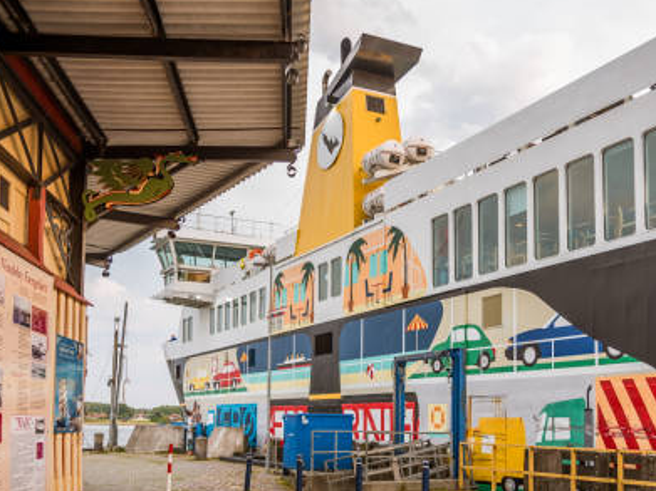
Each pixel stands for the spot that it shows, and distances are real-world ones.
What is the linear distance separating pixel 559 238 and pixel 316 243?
1365cm

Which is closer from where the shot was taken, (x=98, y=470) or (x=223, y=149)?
(x=223, y=149)

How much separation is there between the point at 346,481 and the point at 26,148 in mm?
11018

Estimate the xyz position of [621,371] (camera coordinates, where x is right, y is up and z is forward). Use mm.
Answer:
(5235, -2248, 15509)

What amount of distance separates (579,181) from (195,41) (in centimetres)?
983

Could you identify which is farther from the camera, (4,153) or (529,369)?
(529,369)

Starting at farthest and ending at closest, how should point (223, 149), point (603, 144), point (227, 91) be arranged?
point (603, 144)
point (223, 149)
point (227, 91)

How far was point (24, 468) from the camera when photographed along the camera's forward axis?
991 cm

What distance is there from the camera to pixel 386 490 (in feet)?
61.6

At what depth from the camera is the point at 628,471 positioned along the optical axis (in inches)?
584

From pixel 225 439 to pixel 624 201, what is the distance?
23490 mm

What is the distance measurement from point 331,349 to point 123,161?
51.6 feet

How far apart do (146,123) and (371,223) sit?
13640 mm

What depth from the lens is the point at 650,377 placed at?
14.8 metres

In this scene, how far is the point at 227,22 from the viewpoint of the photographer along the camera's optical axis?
9.46 m

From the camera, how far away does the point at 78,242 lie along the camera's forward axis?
44.5 ft

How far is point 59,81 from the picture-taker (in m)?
11.1

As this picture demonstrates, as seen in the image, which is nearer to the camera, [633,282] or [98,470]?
[633,282]

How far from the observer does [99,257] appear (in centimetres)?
2235

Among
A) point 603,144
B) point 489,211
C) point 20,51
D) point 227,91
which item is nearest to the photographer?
point 20,51

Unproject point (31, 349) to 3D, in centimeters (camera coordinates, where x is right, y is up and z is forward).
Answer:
(-330, -116, 1019)

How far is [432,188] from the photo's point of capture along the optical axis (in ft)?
75.0

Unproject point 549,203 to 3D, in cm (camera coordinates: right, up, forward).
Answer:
(458, 87, 1811)
